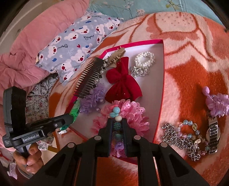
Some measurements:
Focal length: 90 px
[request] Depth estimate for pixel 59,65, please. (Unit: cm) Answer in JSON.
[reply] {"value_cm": 36.0}
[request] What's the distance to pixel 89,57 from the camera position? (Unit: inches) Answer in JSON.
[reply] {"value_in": 16.2}
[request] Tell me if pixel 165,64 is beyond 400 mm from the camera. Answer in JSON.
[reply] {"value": false}
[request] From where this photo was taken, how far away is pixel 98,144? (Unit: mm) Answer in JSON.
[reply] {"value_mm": 72}
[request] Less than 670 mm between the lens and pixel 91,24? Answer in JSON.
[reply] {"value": true}
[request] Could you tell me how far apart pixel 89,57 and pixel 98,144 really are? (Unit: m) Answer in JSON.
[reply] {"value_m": 0.441}
